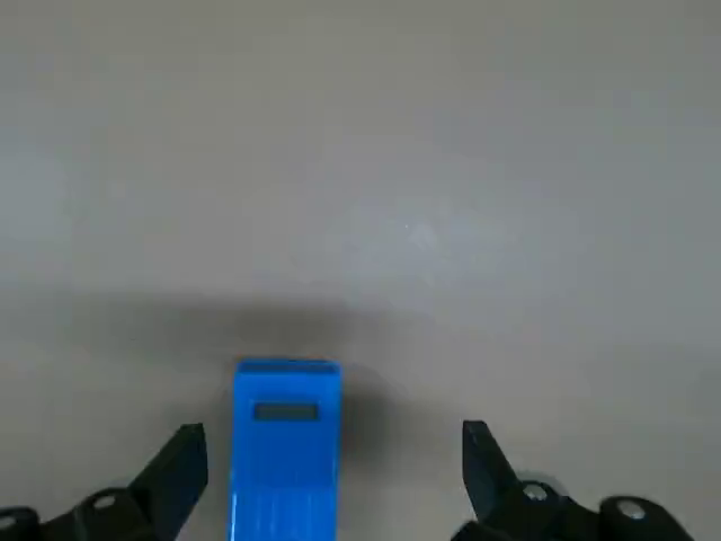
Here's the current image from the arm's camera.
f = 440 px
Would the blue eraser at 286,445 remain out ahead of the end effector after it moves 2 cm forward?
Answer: yes
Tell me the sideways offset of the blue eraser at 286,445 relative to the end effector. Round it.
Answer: 1 in left
